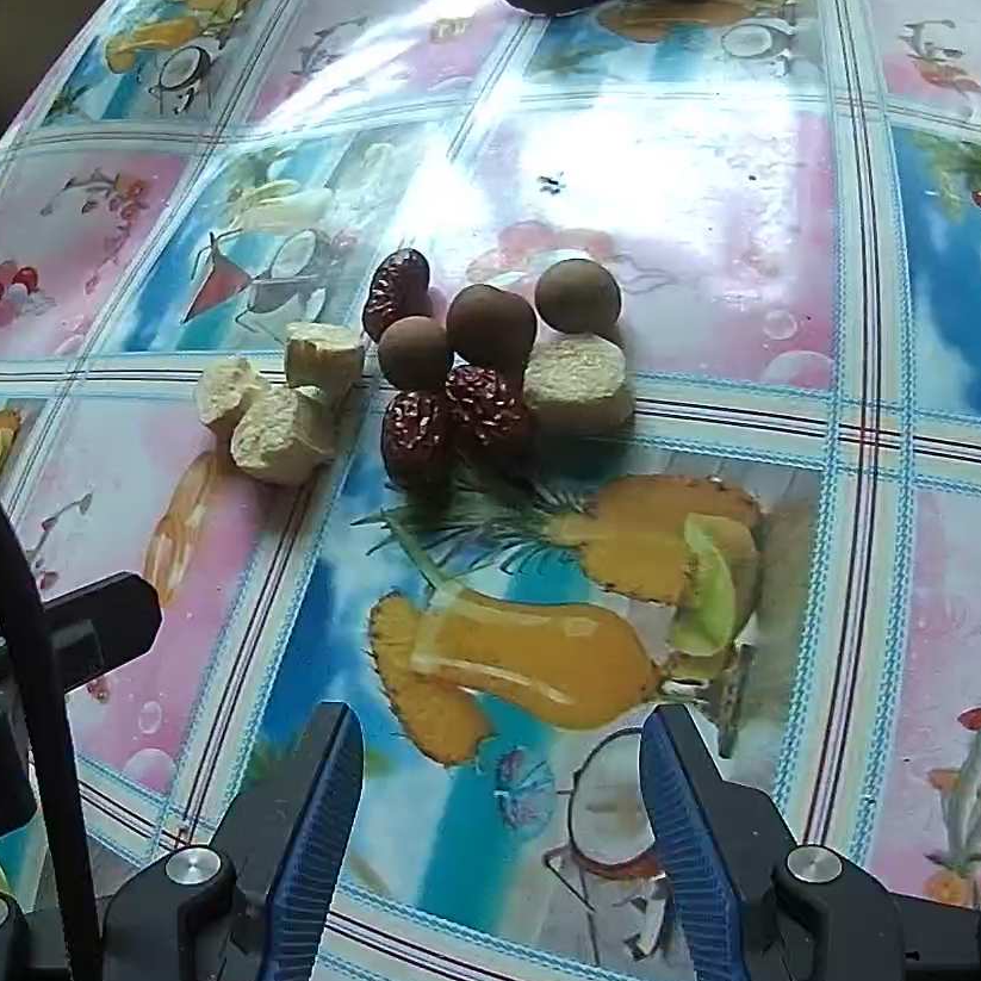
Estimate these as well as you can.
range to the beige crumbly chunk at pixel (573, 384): 179 millimeters
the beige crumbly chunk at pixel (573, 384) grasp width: 26 millimeters
